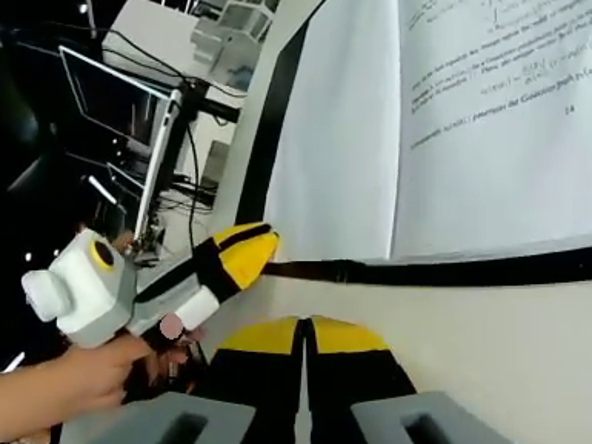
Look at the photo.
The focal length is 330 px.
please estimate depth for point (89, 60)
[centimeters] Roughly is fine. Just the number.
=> 42
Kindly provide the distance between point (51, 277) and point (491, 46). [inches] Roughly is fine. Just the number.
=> 11
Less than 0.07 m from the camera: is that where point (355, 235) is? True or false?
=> False
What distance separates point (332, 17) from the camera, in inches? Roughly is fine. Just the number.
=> 11
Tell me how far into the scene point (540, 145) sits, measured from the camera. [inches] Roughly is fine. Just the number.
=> 3
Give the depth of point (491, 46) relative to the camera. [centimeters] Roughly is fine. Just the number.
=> 9
